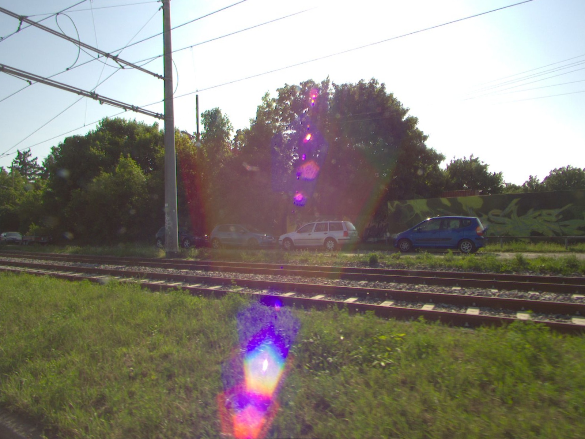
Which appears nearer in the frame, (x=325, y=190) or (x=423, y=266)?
(x=423, y=266)

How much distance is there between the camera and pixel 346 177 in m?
31.6

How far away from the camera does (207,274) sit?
984cm

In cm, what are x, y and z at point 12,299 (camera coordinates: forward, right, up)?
(545, -434, -119)

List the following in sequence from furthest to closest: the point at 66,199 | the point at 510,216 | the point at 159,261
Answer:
the point at 66,199 > the point at 510,216 > the point at 159,261

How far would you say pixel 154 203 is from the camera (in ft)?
88.5

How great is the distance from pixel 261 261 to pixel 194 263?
2682mm

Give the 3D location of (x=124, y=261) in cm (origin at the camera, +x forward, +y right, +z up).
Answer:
(1534, -728, -175)

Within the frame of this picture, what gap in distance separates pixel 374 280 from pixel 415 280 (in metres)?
0.90

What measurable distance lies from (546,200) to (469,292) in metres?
18.9

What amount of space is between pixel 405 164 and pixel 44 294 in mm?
32514

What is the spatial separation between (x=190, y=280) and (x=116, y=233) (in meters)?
24.2

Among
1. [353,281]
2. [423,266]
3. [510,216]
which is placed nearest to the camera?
[353,281]

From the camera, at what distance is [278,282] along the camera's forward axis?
745cm

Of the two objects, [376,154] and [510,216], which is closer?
[510,216]

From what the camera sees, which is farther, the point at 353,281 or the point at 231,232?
the point at 231,232

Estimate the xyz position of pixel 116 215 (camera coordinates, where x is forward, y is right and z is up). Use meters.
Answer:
(28.89, -14.32, 0.30)

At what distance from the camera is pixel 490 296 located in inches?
248

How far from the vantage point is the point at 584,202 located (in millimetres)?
20365

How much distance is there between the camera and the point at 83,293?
562cm

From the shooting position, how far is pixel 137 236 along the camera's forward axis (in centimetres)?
3020

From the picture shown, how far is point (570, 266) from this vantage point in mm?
8528

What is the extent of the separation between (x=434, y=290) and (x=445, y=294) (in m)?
0.32
